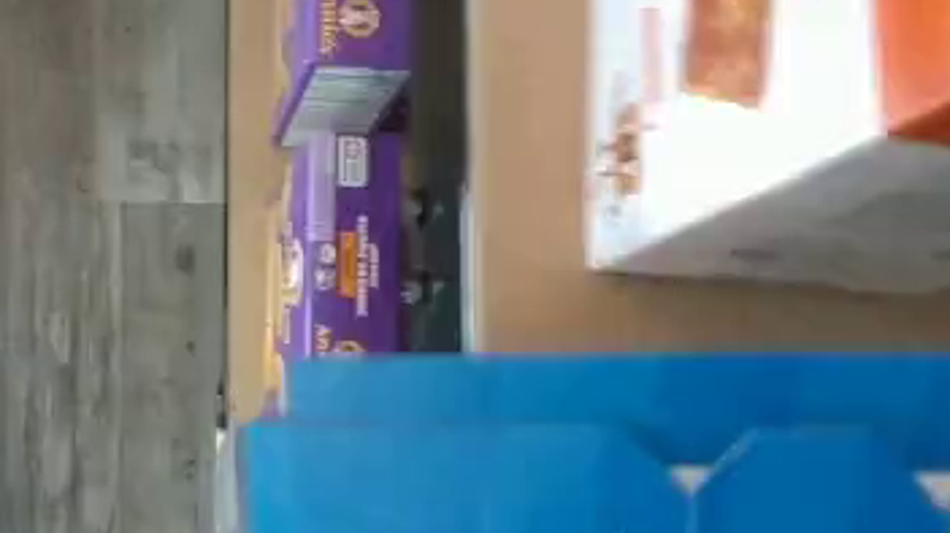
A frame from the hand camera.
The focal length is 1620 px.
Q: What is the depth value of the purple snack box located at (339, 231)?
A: The purple snack box located at (339, 231) appears at a camera distance of 79.6cm.
